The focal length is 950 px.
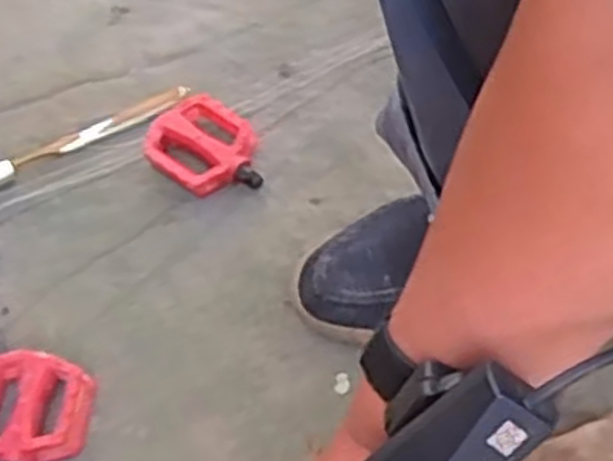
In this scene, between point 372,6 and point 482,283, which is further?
point 372,6

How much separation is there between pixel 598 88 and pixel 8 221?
56.0 cm

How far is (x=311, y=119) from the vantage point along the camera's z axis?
76.8cm

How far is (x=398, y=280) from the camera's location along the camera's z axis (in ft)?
2.119

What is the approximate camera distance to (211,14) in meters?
0.837

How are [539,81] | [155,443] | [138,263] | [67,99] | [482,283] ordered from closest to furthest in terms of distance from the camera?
[539,81], [482,283], [155,443], [138,263], [67,99]

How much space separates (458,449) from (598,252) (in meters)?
0.080

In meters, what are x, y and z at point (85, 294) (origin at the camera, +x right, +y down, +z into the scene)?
(-0.164, 0.049, 0.721)

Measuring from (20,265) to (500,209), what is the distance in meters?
0.503

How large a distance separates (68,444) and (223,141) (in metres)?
0.267

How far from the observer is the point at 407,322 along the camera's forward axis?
354mm

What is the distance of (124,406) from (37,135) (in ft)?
0.823

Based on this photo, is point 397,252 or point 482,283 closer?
point 482,283

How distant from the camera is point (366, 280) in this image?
65.2 centimetres

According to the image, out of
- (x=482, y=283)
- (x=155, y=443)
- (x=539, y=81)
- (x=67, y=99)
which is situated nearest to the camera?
(x=539, y=81)

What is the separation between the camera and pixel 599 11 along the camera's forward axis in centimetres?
27.2

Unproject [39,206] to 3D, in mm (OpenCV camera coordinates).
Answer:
(-205, -18, 752)

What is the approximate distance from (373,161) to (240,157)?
10.3 centimetres

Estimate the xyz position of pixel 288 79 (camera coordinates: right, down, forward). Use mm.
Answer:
(-14, -123, 789)

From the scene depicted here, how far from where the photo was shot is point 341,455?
1.233 feet

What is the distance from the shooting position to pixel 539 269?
316mm

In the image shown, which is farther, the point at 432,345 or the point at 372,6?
the point at 372,6

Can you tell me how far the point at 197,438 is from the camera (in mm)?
642
